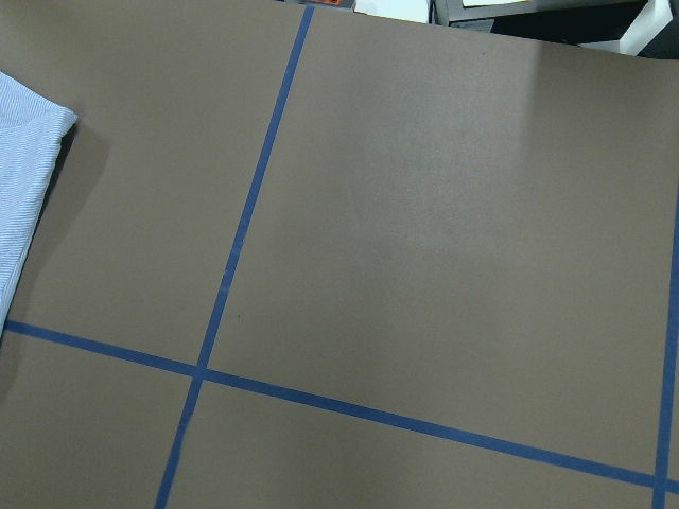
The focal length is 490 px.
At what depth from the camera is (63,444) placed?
43.4 centimetres

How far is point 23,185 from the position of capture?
0.480 metres

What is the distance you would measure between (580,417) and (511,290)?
12.0cm

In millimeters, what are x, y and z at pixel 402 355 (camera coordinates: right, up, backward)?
(55, -92, -436)

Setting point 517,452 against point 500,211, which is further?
point 500,211

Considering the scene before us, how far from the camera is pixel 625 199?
1.509 feet

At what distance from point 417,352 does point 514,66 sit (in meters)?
0.307

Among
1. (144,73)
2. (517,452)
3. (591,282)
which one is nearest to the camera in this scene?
(517,452)

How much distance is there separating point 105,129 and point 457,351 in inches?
16.46

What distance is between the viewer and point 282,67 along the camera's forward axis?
51.7 centimetres

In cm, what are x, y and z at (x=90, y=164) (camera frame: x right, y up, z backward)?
(-25.7, 9.1, -50.3)

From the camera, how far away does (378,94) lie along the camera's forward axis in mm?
502

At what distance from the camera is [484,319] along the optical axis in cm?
44.0

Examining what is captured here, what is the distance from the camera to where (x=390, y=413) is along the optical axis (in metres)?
0.425

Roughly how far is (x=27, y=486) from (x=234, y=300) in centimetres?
24.0

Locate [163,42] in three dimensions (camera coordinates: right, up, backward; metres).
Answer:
(-0.193, 0.229, -0.534)

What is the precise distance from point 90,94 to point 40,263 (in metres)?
0.187

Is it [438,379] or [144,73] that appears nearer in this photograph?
[438,379]

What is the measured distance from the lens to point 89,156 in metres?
0.506

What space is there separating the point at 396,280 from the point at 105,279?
0.911ft

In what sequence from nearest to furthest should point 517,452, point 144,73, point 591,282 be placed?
point 517,452 → point 591,282 → point 144,73

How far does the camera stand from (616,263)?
0.446m

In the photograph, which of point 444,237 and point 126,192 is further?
point 126,192
